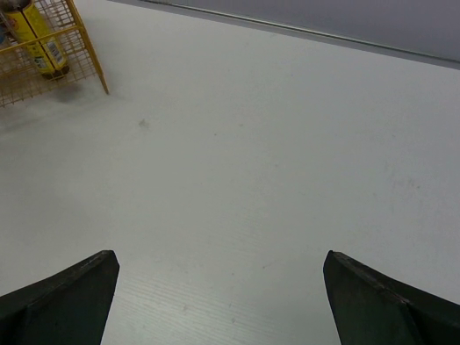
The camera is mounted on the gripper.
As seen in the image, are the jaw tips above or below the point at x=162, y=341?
above
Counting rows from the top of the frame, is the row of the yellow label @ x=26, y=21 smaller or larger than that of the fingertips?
smaller
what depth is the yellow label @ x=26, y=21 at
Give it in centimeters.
42.2
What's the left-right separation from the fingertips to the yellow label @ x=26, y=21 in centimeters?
left 23.9
